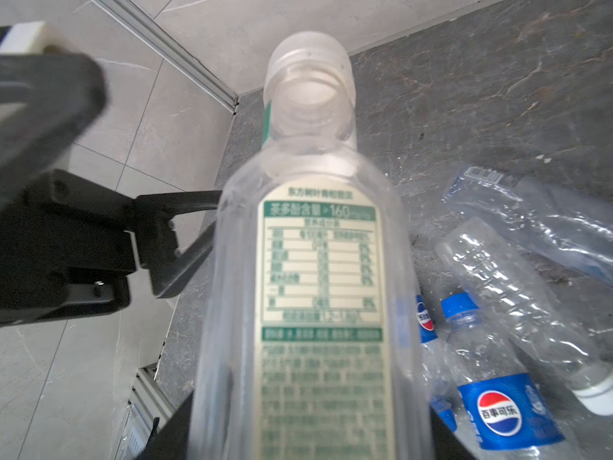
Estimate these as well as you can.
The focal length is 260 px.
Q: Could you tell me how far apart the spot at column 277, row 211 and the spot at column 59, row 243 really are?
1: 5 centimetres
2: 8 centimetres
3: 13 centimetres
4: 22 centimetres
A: 3
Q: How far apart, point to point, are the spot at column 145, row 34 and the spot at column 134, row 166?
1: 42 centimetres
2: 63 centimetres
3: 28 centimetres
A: 3
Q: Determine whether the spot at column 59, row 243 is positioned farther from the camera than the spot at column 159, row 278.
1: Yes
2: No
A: 2
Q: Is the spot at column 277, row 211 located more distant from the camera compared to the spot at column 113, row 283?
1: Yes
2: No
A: 2
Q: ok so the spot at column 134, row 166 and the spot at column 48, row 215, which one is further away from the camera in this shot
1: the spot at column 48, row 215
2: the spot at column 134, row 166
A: 2
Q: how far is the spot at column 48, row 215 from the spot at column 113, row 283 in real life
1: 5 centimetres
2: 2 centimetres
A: 1
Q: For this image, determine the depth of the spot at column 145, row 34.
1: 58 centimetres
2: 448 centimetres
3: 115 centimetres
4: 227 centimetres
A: 1
